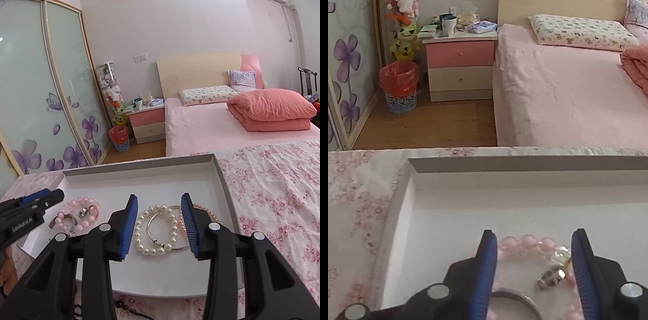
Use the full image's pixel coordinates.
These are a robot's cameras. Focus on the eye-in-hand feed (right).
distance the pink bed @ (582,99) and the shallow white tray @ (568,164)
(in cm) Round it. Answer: 88 centimeters.
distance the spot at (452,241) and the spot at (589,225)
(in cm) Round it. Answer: 11 centimeters.
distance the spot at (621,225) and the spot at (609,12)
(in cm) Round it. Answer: 206 centimeters.
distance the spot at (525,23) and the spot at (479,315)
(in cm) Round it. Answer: 204 centimeters.
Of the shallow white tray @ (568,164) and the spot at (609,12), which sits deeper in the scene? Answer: The spot at (609,12).
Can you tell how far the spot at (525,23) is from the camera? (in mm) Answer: 1826 millimeters.
